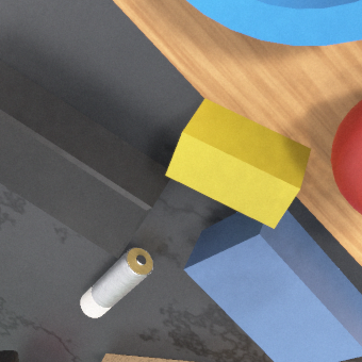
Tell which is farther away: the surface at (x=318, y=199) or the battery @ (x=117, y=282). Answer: battery @ (x=117, y=282)
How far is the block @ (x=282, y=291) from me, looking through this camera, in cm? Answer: 18.0
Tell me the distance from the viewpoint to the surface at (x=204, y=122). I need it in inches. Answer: 6.4
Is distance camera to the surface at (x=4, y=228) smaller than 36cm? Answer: yes
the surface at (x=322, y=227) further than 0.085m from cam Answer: yes
